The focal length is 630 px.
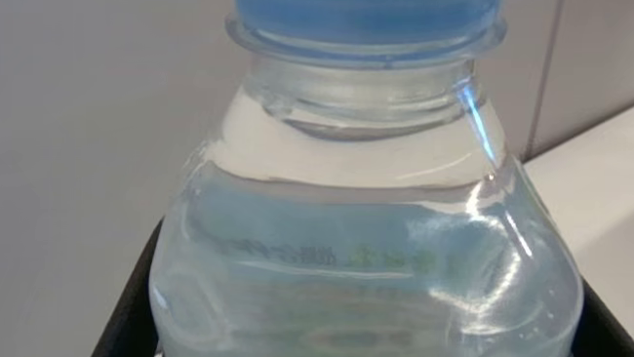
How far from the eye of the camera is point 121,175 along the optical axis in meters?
0.22

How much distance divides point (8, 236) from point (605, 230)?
288 mm

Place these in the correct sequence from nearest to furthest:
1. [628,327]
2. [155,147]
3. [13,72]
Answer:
[13,72] → [155,147] → [628,327]

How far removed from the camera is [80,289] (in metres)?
0.23

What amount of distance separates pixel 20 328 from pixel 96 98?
8.8cm

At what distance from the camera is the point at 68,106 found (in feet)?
0.66

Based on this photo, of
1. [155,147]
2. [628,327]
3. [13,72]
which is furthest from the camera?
[628,327]

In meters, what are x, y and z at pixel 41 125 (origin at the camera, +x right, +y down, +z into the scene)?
(-0.086, -0.016, 0.197)

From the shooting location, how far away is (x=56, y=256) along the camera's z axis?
217 millimetres

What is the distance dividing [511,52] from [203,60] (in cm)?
17.7

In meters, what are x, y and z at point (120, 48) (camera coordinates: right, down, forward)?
(-0.063, -0.041, 0.204)

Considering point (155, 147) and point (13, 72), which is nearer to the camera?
point (13, 72)

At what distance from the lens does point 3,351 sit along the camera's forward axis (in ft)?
0.71

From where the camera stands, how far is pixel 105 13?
196 millimetres

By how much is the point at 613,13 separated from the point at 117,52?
29.7cm

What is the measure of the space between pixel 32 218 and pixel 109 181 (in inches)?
1.12

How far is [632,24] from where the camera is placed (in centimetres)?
40.0

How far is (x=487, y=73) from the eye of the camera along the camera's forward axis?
32.6cm

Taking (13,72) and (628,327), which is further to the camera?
(628,327)

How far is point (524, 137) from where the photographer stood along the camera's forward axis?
37.7cm

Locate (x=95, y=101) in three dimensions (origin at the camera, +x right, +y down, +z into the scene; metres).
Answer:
(-0.072, -0.024, 0.205)

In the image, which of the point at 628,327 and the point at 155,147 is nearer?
the point at 155,147

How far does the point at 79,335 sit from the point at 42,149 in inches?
3.10
